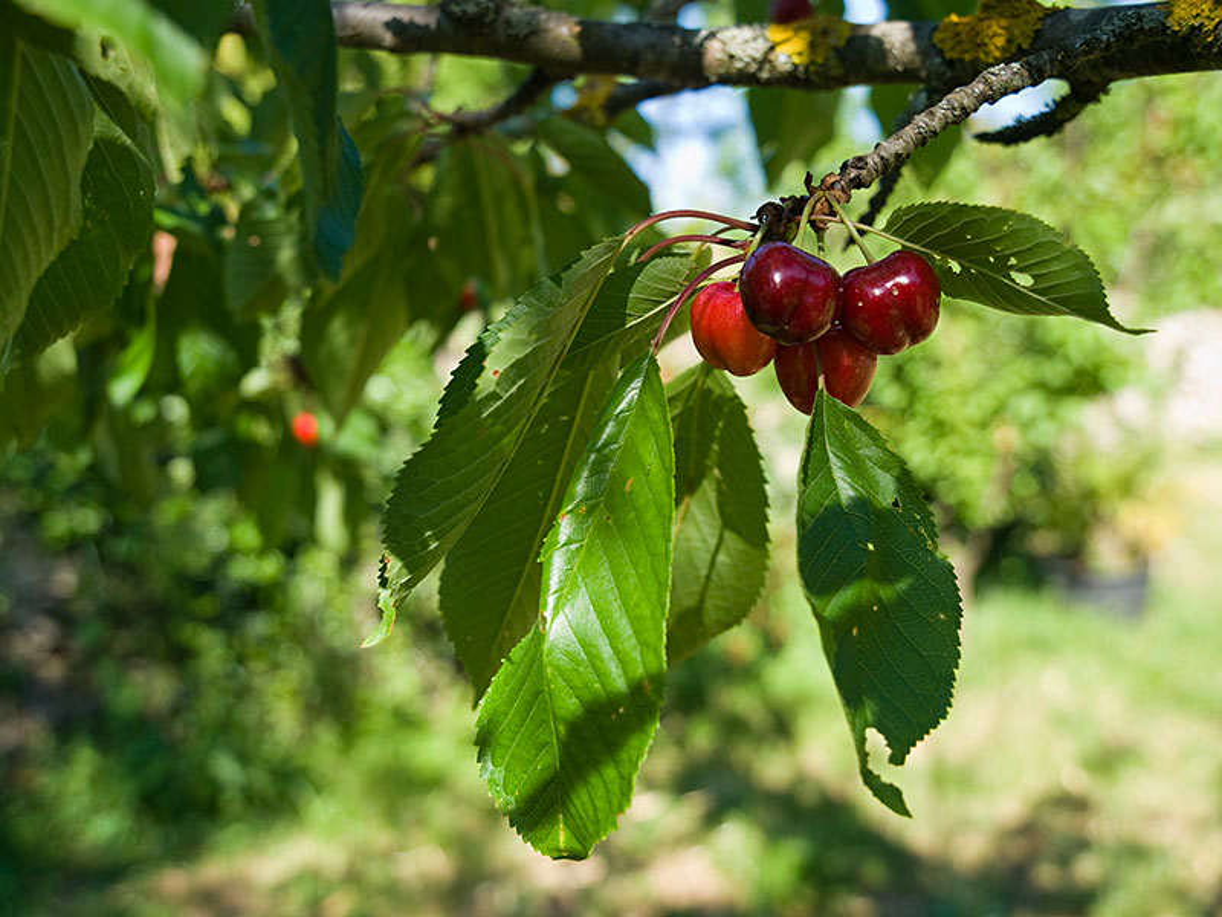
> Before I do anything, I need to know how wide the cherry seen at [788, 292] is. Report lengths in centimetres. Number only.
2.4
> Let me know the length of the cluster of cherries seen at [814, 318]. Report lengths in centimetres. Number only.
5.6
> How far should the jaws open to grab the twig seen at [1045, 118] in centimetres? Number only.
0.7
